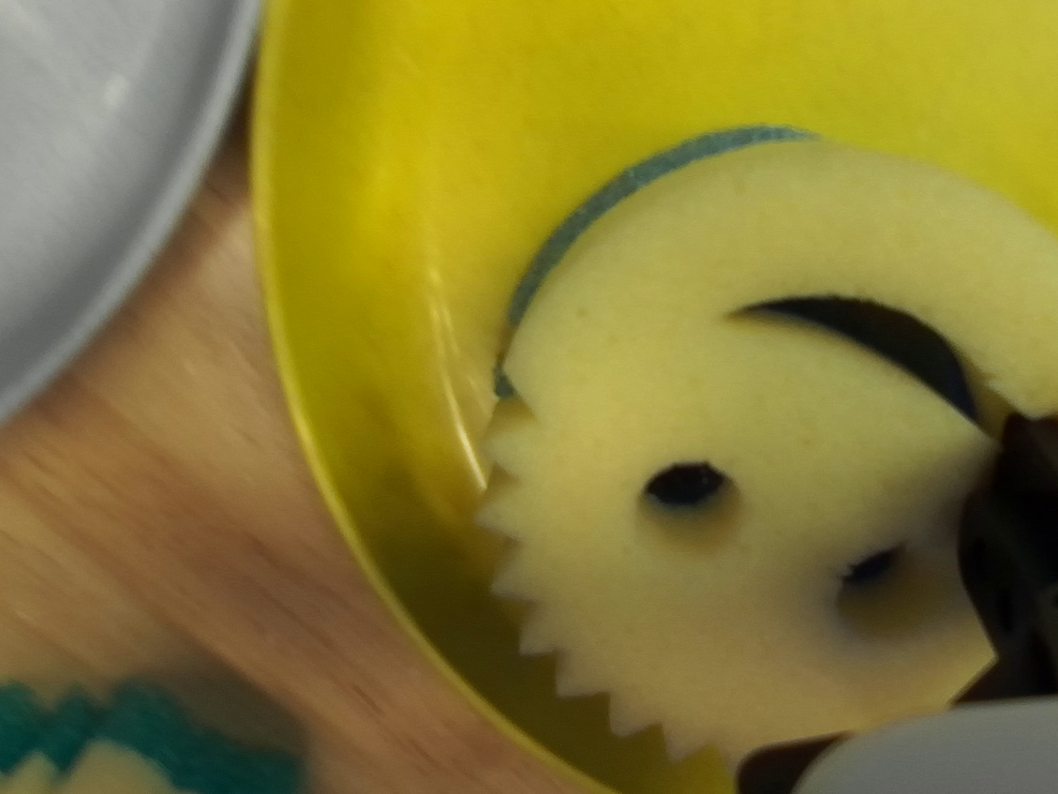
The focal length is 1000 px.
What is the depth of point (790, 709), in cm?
16.9
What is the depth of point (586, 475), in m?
0.146
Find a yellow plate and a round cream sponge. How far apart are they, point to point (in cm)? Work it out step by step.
Yellow plate: at (401, 511), depth ≈ 16.9 cm
Round cream sponge: at (774, 381), depth ≈ 14.0 cm
Offset across the image ≈ 6.3 cm
Depth offset = 16.9 − 14.0 = 2.9 cm
Total distance = √(offset across the image² + depth offset²) = √(6.3² + 2.9²) = 6.9 cm
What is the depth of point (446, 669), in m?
0.165
